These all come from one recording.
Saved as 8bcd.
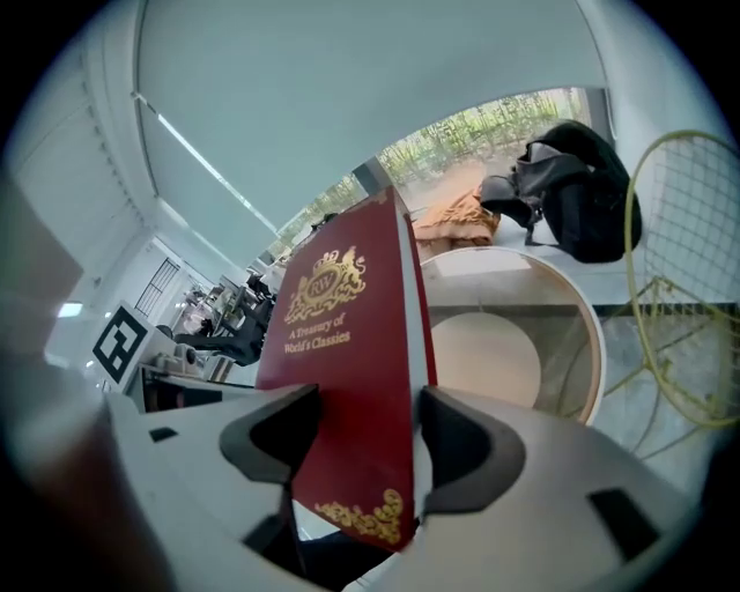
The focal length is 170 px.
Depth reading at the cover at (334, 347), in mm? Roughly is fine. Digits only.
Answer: 101
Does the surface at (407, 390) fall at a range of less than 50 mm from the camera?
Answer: nope
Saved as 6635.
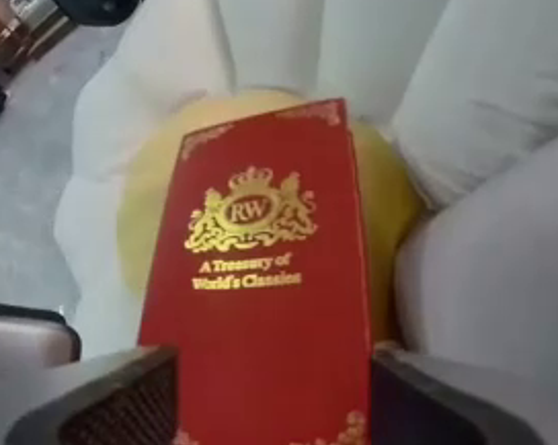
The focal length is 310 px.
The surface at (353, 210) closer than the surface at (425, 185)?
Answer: yep
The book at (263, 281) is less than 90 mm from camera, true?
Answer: nope
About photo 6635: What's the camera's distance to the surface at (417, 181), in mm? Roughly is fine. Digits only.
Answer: 272
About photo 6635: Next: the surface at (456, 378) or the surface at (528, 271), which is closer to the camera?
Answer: surface at (456, 378)
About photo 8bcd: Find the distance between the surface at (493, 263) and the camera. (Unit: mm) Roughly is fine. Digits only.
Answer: 447
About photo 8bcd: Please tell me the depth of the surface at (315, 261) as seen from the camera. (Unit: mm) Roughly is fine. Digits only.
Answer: 135
